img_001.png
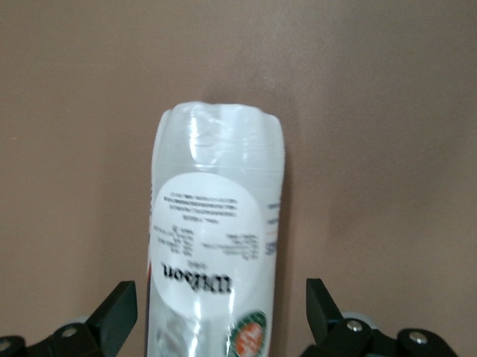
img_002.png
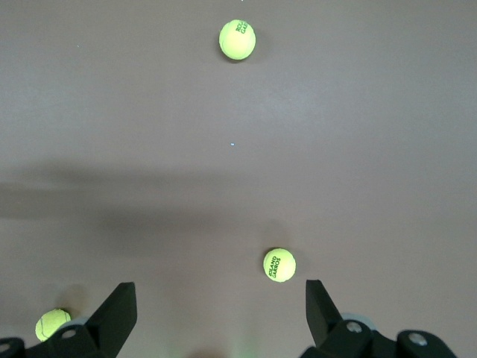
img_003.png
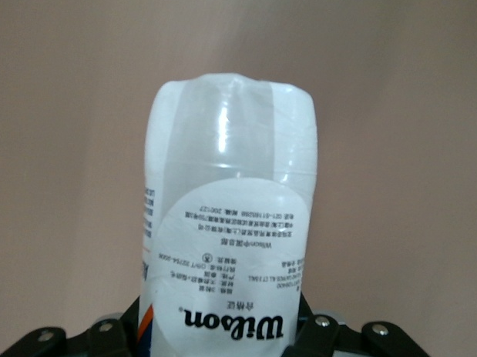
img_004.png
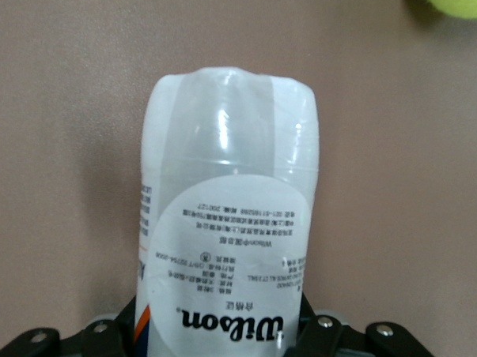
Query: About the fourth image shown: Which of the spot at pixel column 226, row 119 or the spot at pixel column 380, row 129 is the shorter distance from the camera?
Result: The spot at pixel column 226, row 119
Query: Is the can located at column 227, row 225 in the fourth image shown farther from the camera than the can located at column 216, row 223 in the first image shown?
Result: No
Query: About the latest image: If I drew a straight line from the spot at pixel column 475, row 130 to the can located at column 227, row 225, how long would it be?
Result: 19.1 centimeters
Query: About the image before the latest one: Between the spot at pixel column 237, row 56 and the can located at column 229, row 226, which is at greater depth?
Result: The spot at pixel column 237, row 56
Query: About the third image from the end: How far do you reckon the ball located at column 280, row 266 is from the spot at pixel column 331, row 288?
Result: 16.8 centimeters
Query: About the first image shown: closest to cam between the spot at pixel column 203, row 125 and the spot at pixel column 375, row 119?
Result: The spot at pixel column 203, row 125
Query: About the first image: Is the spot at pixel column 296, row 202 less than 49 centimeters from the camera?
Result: Yes
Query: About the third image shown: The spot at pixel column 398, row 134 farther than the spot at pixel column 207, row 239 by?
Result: 17.2 centimeters
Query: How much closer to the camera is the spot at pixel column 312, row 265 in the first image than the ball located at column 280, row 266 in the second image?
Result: 39.2 centimeters
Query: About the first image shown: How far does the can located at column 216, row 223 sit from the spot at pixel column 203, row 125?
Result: 4.5 centimeters
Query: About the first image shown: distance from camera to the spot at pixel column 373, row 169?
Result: 18.6 centimeters
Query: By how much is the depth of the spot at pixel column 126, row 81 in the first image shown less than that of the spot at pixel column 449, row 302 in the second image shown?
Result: 45.1 centimeters
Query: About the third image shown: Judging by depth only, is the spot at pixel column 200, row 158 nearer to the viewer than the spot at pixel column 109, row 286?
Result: Yes
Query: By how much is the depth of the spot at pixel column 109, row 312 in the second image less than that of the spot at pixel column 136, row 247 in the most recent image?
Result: 4.0 centimeters
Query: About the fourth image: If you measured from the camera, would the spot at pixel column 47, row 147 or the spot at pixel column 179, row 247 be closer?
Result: The spot at pixel column 179, row 247
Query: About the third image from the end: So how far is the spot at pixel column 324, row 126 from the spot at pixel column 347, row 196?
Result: 16.0 centimeters
